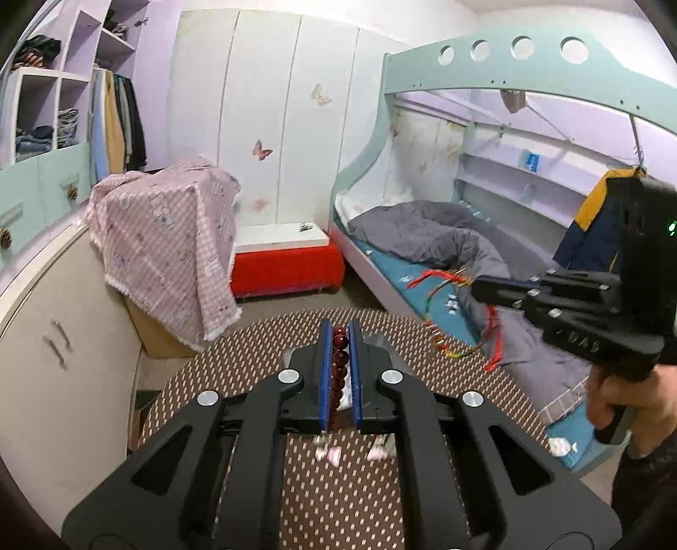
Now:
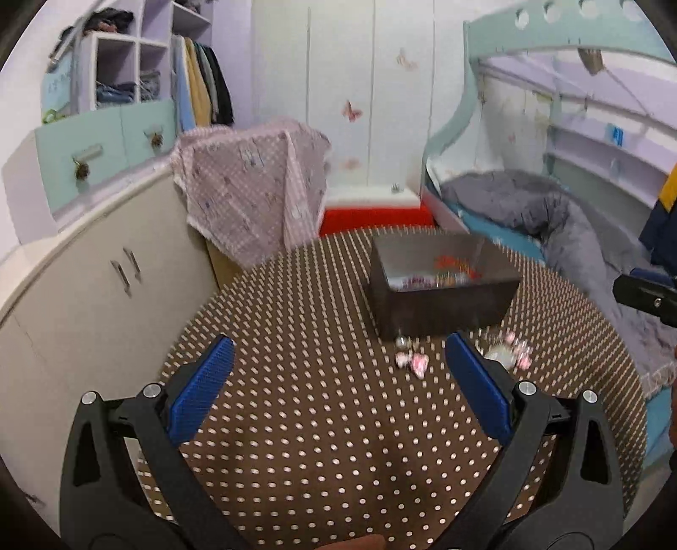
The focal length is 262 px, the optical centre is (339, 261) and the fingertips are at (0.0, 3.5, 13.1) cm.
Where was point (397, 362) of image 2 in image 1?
[316, 456]
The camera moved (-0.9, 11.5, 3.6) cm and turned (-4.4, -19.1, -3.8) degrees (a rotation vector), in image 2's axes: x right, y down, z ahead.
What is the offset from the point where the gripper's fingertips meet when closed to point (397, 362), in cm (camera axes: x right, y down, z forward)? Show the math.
Same point in image 1: (316, 456)
Lens distortion: too large to triangulate
Depth ≈ 21.3 cm
Right of the camera ≈ 5.0 cm
Down from the camera ≈ 8.8 cm
From the fingertips = (right, down, depth) − fingertips = (5.0, 8.8, 21.3) − (0.0, 3.5, 13.1) = (5.0, 5.3, 8.2) cm
Between the fingers? no
